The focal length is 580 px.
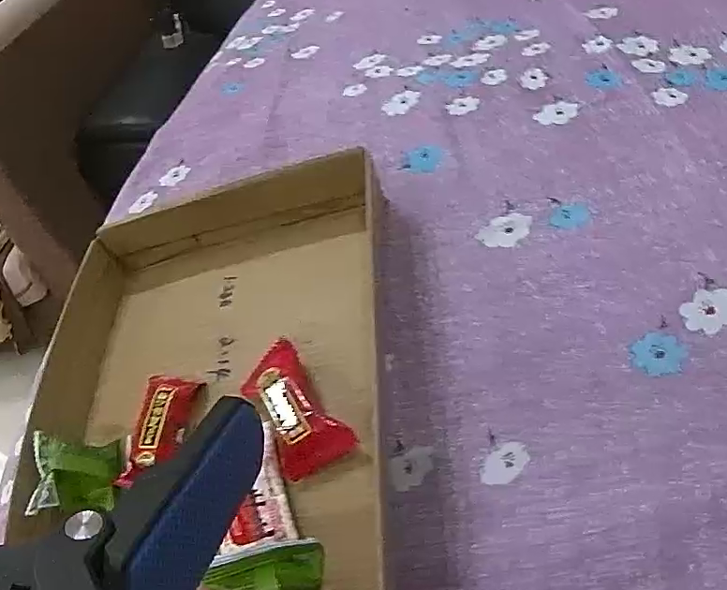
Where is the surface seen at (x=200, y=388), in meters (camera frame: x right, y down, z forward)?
(-0.084, 0.047, 0.281)

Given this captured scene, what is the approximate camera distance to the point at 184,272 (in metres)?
0.351

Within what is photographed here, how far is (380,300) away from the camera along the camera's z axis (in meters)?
0.251

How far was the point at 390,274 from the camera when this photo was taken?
28.8 cm

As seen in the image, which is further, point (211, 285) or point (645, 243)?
point (211, 285)

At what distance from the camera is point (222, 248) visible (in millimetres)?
349

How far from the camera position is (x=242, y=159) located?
0.409m

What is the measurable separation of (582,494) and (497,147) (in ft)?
0.668

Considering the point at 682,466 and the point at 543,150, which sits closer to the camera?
the point at 682,466

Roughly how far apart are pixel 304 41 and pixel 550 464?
18.11 inches

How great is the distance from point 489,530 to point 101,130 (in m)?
1.340

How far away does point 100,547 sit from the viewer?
77 mm

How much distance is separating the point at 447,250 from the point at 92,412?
0.746 feet

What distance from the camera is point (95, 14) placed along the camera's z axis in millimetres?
1313

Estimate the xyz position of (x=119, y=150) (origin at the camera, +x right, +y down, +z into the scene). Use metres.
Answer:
(-0.599, -0.321, 1.263)

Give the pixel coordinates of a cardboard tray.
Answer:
(363, 302)

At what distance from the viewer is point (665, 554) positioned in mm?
160

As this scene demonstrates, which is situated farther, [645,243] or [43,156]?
[43,156]
